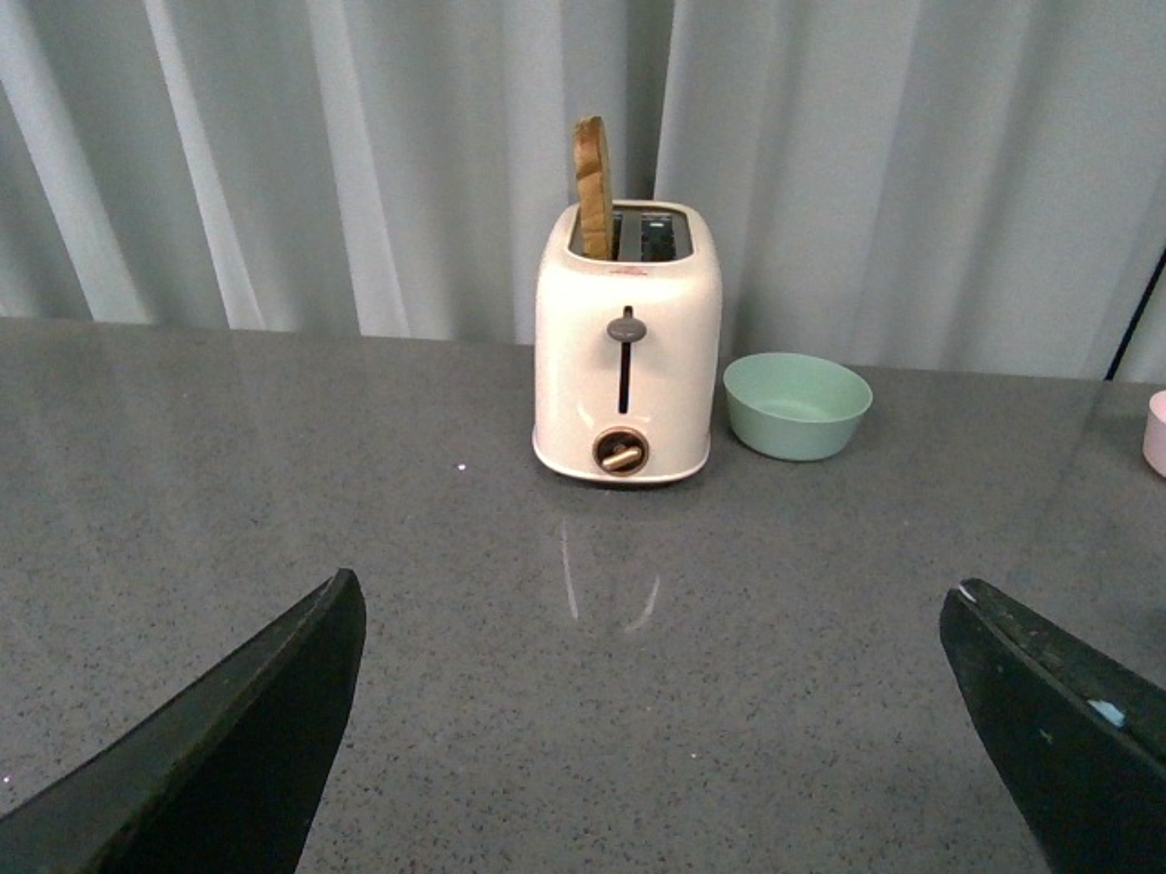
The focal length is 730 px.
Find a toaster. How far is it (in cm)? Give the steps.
Location: (629, 323)
Opposite edges: (537, 339), (717, 344)
Span in the image = √((717 - 537)² + (344 - 339)²) = 180 px
Real span ≈ 12.1 cm
Distance from the camera = focal length · real span / span in the image = 730 · 12.1 / 180 = 49.1 cm
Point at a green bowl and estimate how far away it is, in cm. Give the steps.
Location: (787, 426)
Opposite edges: (729, 406), (868, 406)
Span in the image = 868 - 729 = 139 px
Real span ≈ 11.4 cm
Distance from the camera = focal length · real span / span in the image = 730 · 11.4 / 139 = 59.9 cm
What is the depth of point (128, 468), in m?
0.570
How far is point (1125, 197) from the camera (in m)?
0.633
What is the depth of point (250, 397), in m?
0.676
